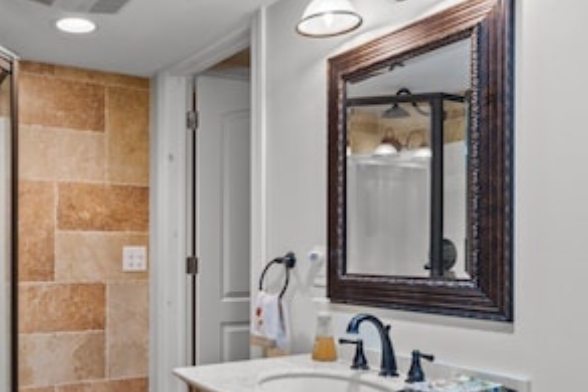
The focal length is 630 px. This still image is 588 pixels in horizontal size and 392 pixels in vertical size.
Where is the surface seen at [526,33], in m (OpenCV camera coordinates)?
(0.52, -0.37, 1.62)

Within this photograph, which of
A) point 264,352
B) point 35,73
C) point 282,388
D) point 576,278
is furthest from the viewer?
point 35,73

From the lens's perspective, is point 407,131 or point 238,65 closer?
point 407,131

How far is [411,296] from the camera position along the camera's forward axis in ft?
6.01

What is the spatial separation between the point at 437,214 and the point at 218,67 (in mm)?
1801

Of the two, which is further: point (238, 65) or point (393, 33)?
point (238, 65)

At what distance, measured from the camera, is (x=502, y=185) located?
1.64 meters

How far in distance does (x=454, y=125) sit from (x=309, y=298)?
2.54ft

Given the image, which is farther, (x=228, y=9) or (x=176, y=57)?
(x=176, y=57)

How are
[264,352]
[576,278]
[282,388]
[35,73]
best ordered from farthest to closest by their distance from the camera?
[35,73] → [264,352] → [282,388] → [576,278]

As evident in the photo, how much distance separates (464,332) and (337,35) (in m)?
0.93

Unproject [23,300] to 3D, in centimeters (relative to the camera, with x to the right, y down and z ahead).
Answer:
(-132, 51, 286)

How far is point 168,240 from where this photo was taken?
312 cm

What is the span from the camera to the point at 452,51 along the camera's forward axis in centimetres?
178

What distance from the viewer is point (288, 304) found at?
227cm

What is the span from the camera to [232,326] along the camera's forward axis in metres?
3.26

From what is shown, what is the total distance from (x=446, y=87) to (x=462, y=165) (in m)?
0.22

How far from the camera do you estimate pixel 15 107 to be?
253 centimetres

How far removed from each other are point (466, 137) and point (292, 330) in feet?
3.01

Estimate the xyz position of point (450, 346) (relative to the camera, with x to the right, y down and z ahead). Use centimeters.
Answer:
(40, 41, 174)

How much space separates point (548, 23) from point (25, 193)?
2310 millimetres

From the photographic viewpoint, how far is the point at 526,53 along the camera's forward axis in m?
1.62

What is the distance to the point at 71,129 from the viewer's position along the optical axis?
120 inches
